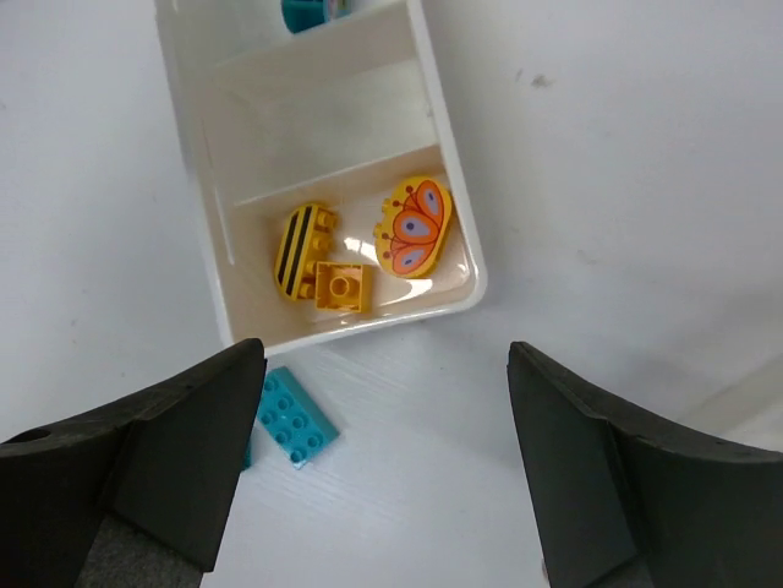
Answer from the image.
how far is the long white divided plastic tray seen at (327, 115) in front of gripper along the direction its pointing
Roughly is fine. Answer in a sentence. Projected onto the approach axis, the distance from the fingertips to the long white divided plastic tray seen at (327, 115) comes to 23 cm.
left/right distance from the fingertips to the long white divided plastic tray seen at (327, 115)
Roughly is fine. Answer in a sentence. Compared with the fingertips, the long white divided plastic tray seen at (327, 115) sits off to the side by 5 cm left.
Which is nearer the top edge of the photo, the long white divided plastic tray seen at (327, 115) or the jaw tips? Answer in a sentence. The long white divided plastic tray seen at (327, 115) is closer to the top edge than the jaw tips.
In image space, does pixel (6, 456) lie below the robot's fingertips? Yes.
